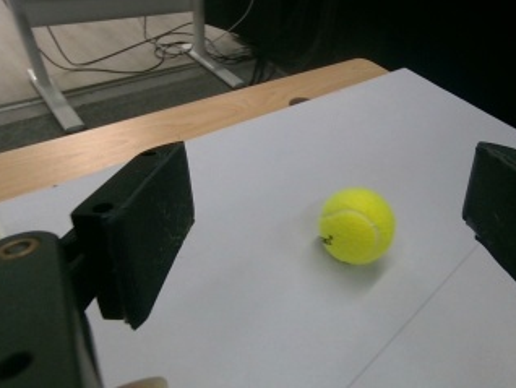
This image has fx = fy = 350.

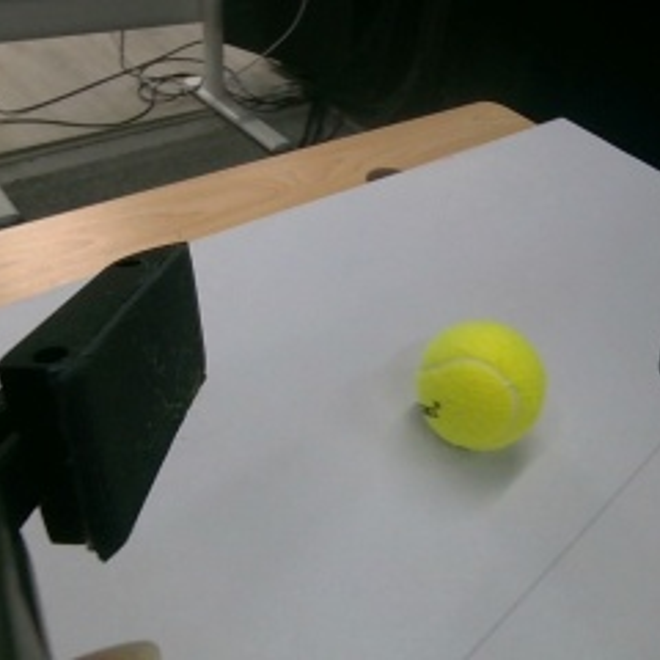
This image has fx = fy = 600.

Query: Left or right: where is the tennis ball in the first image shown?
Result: Right
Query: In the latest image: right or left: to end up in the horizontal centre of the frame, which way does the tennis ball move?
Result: Left
